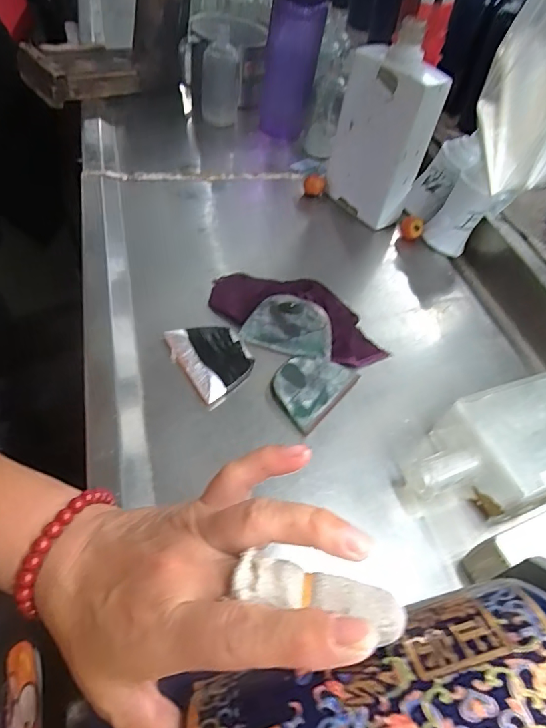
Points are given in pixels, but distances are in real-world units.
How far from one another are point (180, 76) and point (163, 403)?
608 mm

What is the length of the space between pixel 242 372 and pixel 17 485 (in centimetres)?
21.2

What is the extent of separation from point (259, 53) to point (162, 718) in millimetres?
817

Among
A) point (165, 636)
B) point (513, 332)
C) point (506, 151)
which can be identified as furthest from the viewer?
point (513, 332)

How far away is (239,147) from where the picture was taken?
0.715m

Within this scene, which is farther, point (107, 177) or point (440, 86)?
point (107, 177)

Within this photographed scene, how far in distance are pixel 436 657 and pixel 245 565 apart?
81 mm

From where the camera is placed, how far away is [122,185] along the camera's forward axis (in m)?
0.595

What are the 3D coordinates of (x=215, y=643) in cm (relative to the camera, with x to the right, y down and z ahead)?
(-2.0, 9.7, 16.4)

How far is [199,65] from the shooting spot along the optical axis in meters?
0.691

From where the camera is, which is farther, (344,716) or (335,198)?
(335,198)

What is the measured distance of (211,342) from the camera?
1.425ft

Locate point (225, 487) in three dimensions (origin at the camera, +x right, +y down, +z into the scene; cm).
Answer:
(-2.2, 5.7, 21.9)

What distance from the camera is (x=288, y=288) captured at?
48.0 cm

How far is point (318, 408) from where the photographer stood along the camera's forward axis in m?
0.408

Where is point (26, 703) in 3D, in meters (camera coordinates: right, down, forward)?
(-0.133, 0.182, 0.255)

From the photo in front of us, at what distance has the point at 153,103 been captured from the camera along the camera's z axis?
75.0cm

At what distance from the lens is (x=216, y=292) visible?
48.4 cm

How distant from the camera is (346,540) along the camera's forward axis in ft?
0.615

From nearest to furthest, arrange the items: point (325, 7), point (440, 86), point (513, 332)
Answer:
point (440, 86) < point (513, 332) < point (325, 7)

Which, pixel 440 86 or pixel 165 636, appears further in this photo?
pixel 440 86

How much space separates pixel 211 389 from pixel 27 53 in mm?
620

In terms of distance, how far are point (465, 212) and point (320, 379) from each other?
0.976 ft
